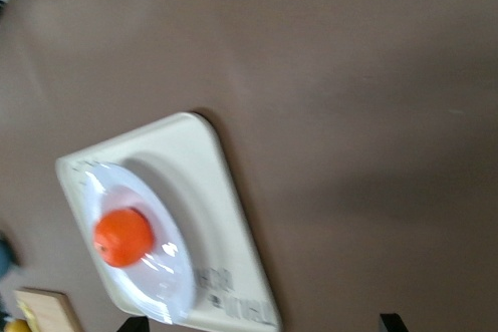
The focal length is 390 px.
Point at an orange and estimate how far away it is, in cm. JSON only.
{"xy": [122, 235], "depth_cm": 47.5}
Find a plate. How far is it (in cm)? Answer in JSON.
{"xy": [159, 283], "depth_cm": 55.0}
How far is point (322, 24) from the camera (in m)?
0.278
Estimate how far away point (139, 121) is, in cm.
45.4
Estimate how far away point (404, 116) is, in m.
0.265
